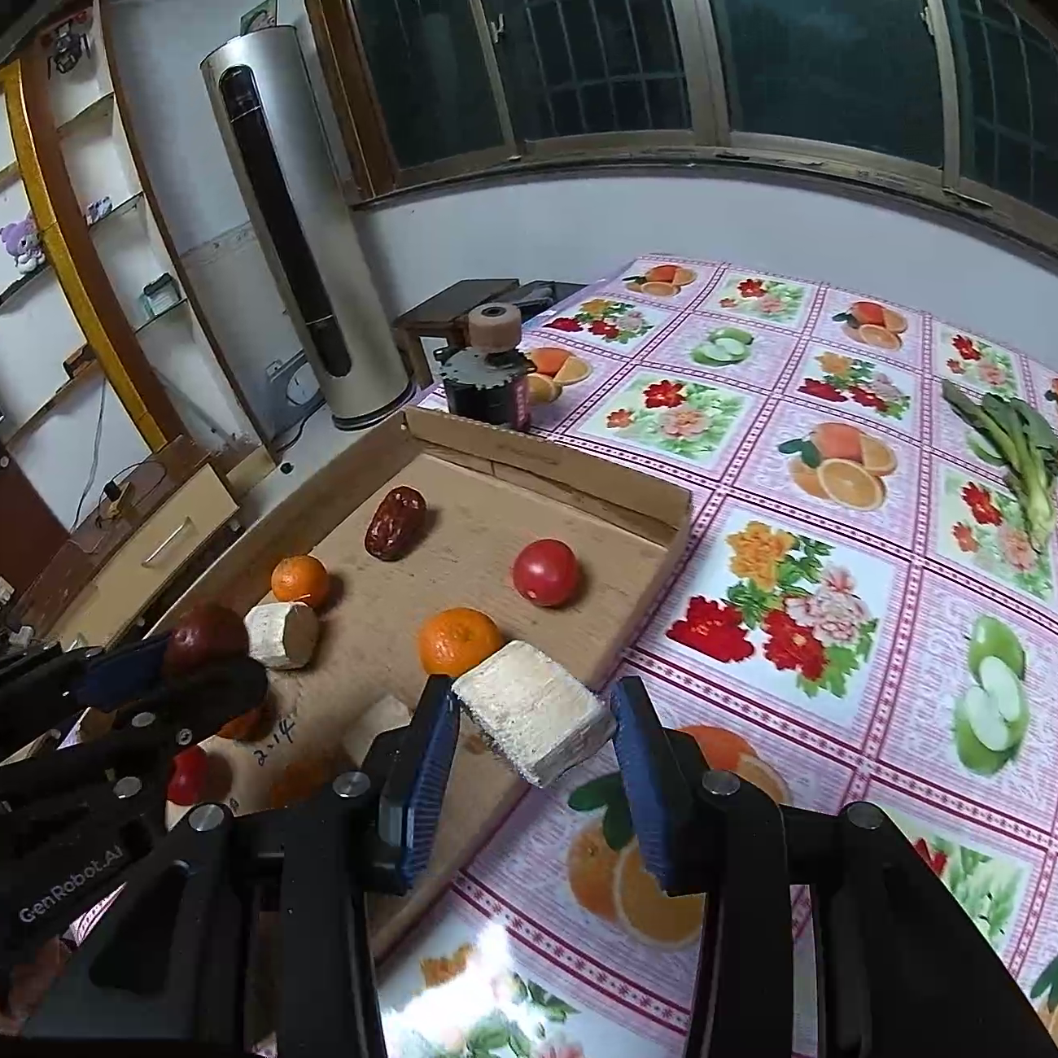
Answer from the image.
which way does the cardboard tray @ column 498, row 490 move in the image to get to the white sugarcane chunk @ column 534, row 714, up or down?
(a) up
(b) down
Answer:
(b)
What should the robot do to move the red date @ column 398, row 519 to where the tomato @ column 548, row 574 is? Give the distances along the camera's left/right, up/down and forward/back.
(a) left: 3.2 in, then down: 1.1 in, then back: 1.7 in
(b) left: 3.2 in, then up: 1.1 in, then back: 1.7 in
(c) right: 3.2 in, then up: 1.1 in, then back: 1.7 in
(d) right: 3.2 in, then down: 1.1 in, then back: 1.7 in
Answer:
(d)
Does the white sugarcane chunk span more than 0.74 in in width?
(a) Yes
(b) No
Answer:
(a)
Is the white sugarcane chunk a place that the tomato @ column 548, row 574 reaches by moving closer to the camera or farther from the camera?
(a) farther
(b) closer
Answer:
(b)
